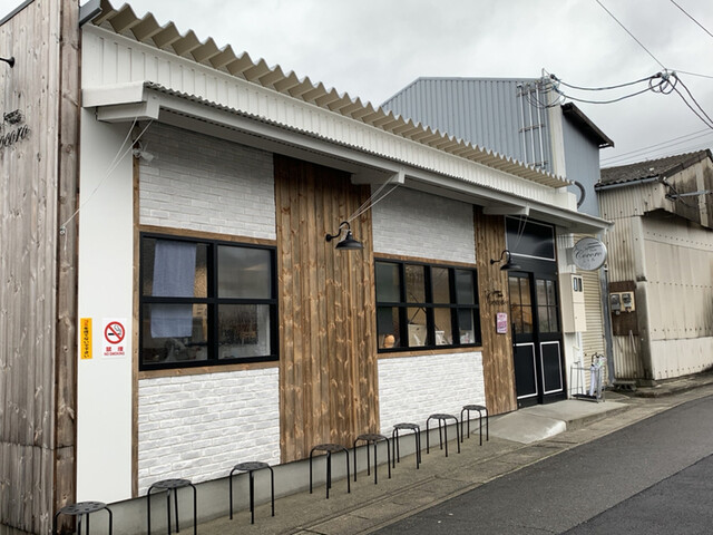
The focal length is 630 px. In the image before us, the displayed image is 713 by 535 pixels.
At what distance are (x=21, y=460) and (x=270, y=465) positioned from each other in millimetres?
2479

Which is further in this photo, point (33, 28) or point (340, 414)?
point (340, 414)

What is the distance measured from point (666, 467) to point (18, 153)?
25.8ft

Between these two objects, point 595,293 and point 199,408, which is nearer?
point 199,408

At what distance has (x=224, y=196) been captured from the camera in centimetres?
692

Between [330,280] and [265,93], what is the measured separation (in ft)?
7.93

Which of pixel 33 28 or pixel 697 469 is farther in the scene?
pixel 697 469

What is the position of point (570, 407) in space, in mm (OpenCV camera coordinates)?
(4008, 2613, 11734)

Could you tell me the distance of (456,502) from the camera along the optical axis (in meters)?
6.61

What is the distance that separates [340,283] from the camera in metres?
8.18

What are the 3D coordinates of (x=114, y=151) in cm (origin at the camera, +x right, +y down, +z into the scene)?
(-228, -109, 590)

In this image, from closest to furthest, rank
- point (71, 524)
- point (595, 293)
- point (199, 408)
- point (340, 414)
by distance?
point (71, 524) → point (199, 408) → point (340, 414) → point (595, 293)

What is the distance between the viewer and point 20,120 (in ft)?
19.9

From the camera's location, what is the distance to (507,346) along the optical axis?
11.3 meters

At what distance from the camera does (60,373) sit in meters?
5.30

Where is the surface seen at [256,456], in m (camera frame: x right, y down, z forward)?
(-1.09, 2.06, 6.84)

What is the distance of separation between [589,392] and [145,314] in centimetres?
1033

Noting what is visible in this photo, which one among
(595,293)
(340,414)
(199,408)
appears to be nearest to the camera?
(199,408)

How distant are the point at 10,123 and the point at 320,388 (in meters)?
4.41

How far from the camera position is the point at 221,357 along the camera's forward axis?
22.0ft

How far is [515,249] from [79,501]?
8.84 m

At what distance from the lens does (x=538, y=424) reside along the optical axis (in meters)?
10.2

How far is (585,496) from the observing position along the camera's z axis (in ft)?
21.0
